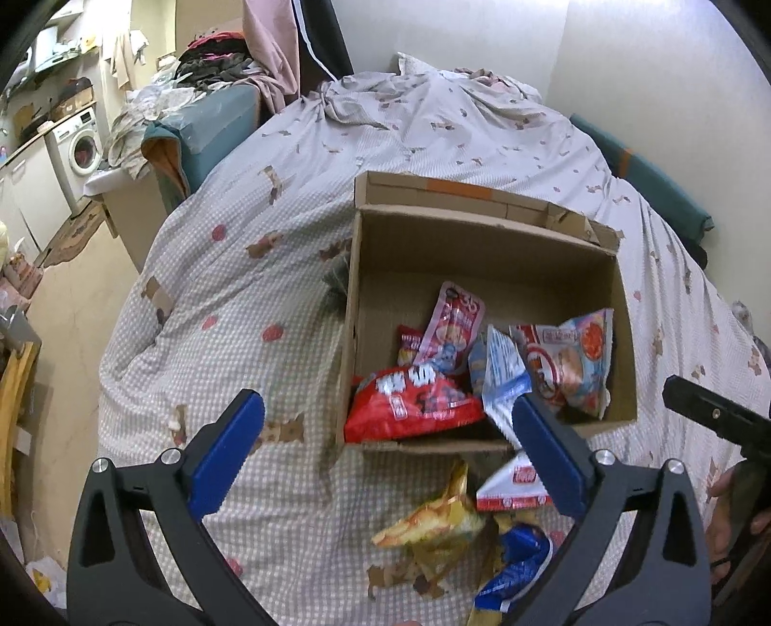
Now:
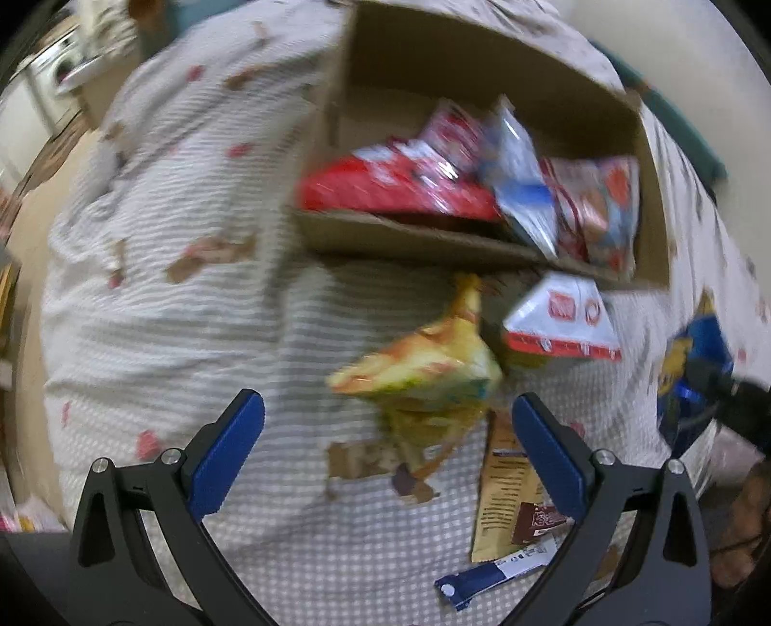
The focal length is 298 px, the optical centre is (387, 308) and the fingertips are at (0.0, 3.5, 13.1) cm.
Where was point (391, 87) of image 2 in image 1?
[399, 271]
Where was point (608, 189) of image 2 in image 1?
[583, 347]
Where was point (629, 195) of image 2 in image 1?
[603, 343]
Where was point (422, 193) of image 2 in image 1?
[425, 419]
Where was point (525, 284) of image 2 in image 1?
[501, 457]
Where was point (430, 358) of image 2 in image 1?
[434, 524]
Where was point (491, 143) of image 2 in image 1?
[478, 359]
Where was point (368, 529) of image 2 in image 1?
[398, 616]
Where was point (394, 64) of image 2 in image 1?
[400, 257]
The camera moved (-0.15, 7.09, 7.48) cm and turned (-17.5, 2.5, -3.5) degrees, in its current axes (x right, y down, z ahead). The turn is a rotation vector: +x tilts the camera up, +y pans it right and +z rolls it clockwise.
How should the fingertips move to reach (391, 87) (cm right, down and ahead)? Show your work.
Match in image 1: (399, 271)
Lens distortion: too large to triangulate
Depth by eye ≈ 22.5 cm
Right of the camera ≈ 0.4 cm
Down from the camera ≈ -21.1 cm
Offset = (right, down, depth) - fingertips = (0.4, -21.1, 22.5) - (0.0, 3.5, 13.1) = (0.4, -24.6, 9.4) cm
Would closing now pinch that exact spot? no
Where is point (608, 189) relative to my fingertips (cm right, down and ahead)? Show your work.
Match in image 1: (583, 347)
Lens distortion: too large to triangulate
Depth by eye ≈ 18.5 cm
Right of the camera ≈ 18.8 cm
Down from the camera ≈ -10.1 cm
Offset = (right, down, depth) - fingertips = (18.8, -10.1, 18.5) - (0.0, 3.5, 13.1) = (18.8, -13.6, 5.4) cm
Would closing now pinch that exact spot? no
